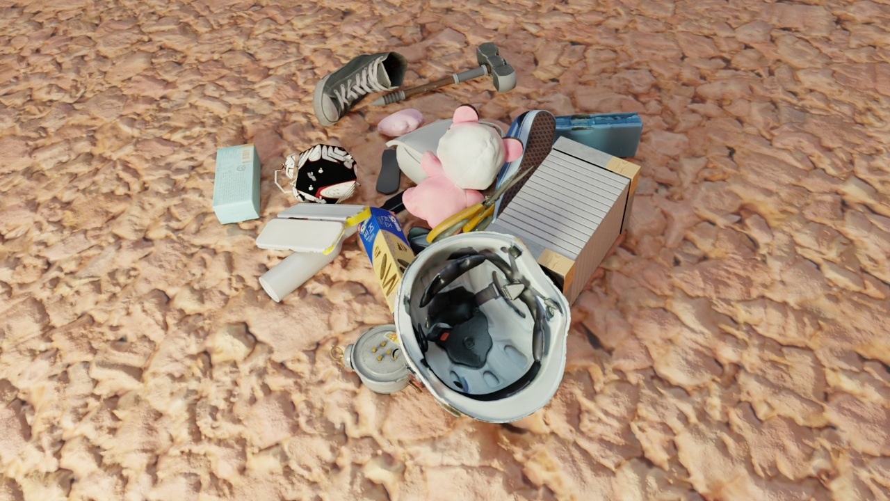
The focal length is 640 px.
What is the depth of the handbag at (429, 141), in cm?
124.0
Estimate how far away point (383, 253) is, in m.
1.04
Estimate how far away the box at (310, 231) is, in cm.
111.3
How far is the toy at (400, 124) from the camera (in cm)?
131.5
